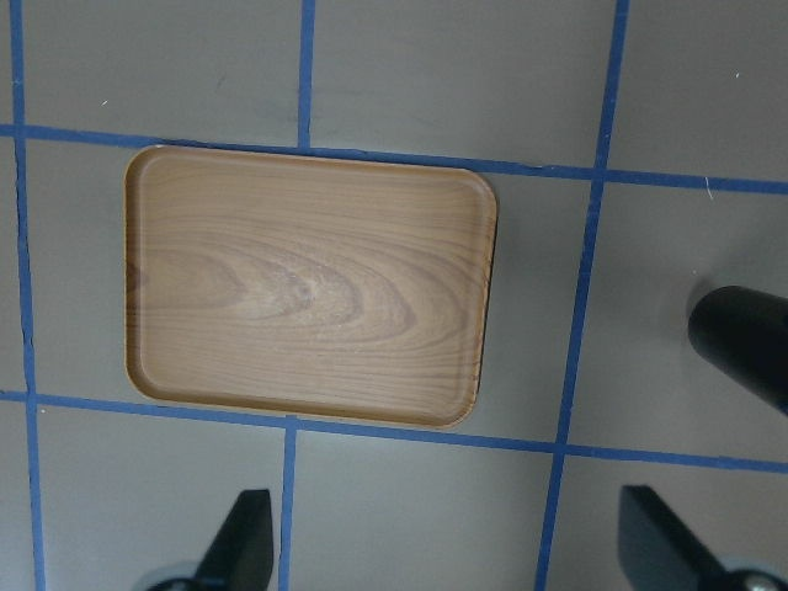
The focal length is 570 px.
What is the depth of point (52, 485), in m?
0.535
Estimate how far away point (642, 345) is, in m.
0.483
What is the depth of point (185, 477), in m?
0.526
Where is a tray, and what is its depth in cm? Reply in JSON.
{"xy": [313, 286], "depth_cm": 48.4}
